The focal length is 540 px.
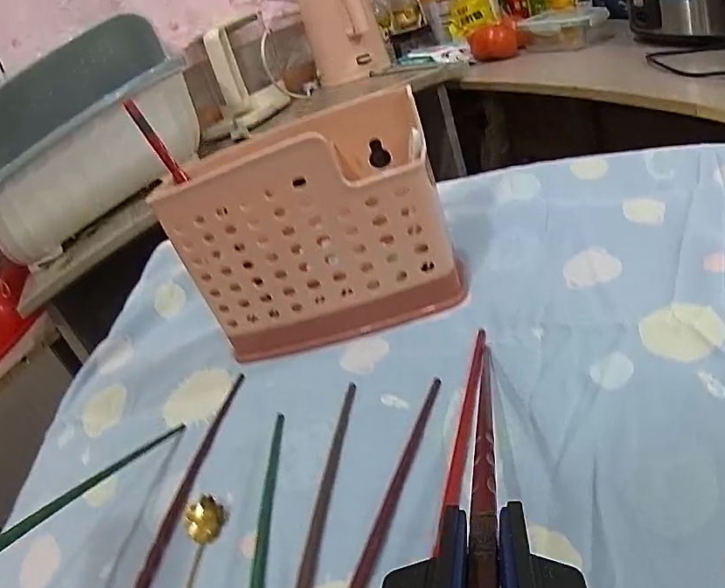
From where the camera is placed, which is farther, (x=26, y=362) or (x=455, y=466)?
(x=26, y=362)

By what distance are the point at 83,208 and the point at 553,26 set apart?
0.866 m

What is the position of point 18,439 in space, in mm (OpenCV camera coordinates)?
(-601, 205, 768)

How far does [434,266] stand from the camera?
368mm

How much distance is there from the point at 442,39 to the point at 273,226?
0.970m

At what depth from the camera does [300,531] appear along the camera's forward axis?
26.1 centimetres

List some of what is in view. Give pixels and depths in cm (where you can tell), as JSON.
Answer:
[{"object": "curved counter", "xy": [700, 83], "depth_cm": 58.9}, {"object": "pink kettle", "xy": [341, 22], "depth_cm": 99.1}, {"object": "dark red patterned chopstick", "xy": [483, 450]}]

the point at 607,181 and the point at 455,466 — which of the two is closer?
the point at 455,466

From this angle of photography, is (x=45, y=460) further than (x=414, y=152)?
Yes

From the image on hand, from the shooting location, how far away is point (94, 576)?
0.289 metres

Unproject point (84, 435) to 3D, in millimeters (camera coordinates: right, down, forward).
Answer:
(-254, 110, 427)

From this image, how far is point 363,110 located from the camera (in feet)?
1.204

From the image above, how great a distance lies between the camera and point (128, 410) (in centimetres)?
42.8

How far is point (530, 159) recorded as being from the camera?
1038mm

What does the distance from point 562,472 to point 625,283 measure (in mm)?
151

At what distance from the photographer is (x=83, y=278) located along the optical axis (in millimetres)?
766

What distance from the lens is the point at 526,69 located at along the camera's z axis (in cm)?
84.7

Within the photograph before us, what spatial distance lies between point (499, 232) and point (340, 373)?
17.4cm
